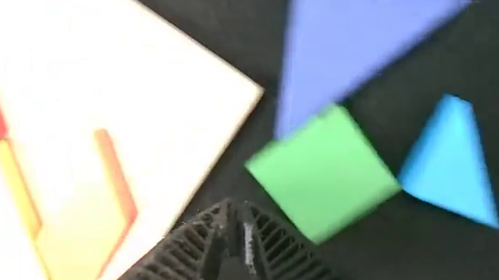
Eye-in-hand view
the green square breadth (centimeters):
3.8
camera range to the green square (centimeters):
13.4
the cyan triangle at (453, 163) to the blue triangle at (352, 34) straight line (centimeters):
5.4
